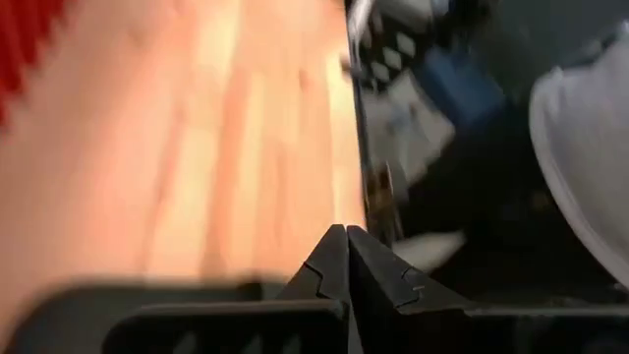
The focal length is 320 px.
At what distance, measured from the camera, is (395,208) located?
14.43 inches

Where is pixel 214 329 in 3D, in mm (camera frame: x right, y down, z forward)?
(-12, 17, 36)

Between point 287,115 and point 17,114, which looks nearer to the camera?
point 17,114

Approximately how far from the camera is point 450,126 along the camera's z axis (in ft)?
4.536

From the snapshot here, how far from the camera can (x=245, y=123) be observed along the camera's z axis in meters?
0.375

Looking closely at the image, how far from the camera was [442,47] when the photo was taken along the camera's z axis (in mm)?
722

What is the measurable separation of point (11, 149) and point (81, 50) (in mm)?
126

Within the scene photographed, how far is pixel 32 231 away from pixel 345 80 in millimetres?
431

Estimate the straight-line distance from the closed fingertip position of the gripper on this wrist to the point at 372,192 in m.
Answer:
0.283

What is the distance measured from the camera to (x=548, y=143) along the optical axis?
0.449m

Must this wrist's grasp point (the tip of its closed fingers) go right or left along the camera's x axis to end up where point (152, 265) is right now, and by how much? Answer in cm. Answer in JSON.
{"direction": "left", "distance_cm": 14.5}

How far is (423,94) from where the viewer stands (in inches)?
56.56

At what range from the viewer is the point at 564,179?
433 millimetres

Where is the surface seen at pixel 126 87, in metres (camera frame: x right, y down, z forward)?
(-0.194, -0.095, 0.321)

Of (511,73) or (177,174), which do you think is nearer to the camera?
(177,174)

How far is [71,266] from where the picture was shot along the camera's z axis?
23.3 cm

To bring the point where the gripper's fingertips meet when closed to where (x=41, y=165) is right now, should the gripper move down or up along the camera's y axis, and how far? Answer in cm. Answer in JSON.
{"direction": "up", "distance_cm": 3.1}

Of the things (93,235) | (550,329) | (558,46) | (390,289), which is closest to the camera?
(550,329)

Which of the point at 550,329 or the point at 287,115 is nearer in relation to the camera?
the point at 550,329

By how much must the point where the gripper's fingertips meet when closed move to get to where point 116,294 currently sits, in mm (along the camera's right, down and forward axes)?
(-162, 67, 129)

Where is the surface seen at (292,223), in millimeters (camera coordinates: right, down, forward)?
(-26, 47, 343)

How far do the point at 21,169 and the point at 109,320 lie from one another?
0.136 m

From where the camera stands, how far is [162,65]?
1.166 feet

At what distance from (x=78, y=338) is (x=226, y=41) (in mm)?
362

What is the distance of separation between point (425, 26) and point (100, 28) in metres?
0.627

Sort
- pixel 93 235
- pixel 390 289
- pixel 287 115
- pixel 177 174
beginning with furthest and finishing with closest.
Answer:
pixel 287 115, pixel 177 174, pixel 93 235, pixel 390 289

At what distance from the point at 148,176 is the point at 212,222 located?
7.2 centimetres
